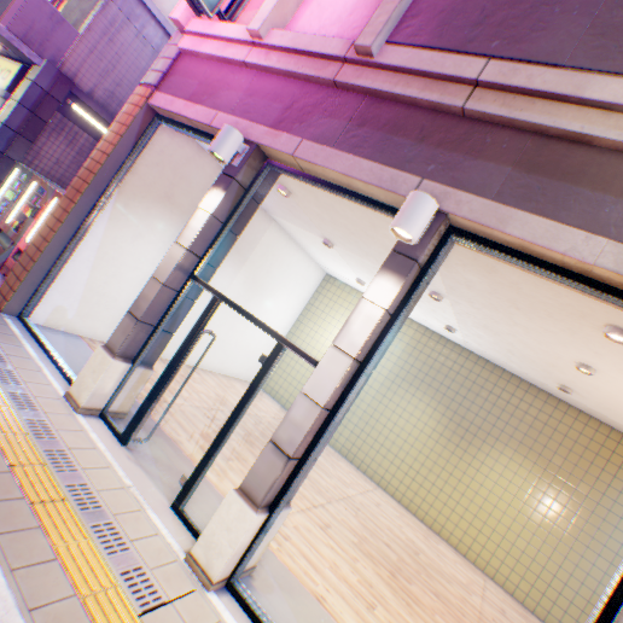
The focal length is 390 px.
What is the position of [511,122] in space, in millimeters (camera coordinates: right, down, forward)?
(1938, -1824, 3678)

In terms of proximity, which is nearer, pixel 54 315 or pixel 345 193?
pixel 345 193

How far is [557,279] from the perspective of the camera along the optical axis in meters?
3.40

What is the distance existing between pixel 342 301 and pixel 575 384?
691 cm

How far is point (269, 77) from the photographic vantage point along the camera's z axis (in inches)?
220

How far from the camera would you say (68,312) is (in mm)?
7411

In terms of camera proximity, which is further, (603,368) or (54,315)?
(54,315)

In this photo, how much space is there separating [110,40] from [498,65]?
10131mm

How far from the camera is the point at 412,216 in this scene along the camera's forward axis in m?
3.47

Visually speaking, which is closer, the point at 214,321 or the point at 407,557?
the point at 407,557

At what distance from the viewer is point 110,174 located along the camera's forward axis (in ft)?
22.5

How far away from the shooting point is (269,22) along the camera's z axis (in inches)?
217

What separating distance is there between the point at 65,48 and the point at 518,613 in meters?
15.9

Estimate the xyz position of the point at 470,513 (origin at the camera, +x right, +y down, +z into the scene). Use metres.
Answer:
(3.87, 4.91, 9.11)

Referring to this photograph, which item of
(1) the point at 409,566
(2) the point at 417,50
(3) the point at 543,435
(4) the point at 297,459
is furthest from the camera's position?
(3) the point at 543,435

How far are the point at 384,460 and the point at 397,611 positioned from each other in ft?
17.6

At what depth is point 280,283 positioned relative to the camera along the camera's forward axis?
455 inches

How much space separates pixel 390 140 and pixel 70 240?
567cm

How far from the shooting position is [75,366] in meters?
6.35

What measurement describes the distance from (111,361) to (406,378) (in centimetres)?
785

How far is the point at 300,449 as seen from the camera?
376 cm

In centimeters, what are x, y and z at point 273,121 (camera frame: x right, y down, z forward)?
(-50, -255, 527)

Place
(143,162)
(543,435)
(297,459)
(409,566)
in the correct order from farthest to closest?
(543,435)
(143,162)
(409,566)
(297,459)
